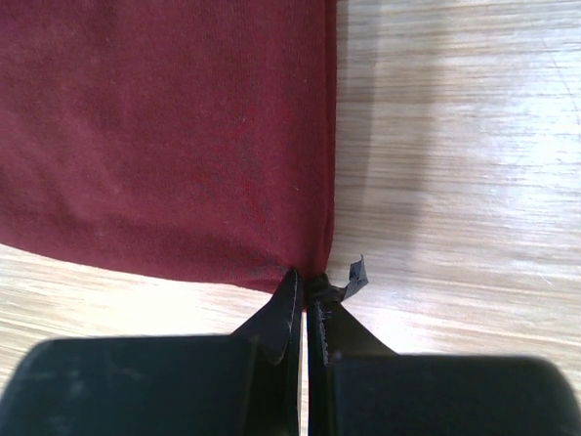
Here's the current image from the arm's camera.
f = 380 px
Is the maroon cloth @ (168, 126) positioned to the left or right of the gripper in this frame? Confirmed: left.
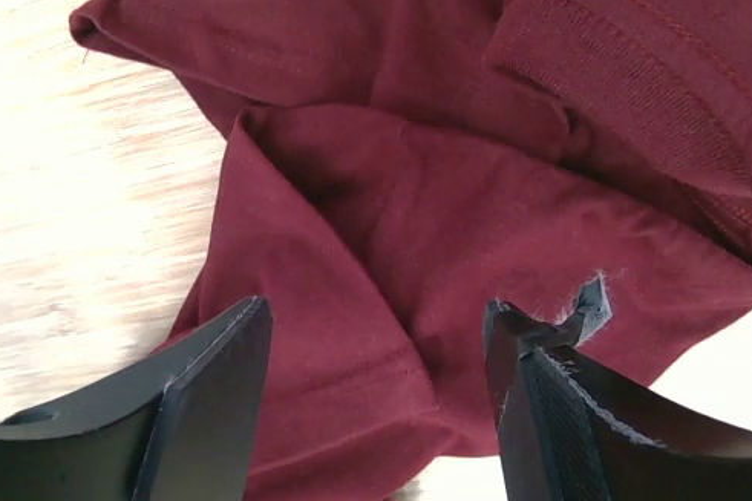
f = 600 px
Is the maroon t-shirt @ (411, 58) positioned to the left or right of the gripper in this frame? Confirmed: right.
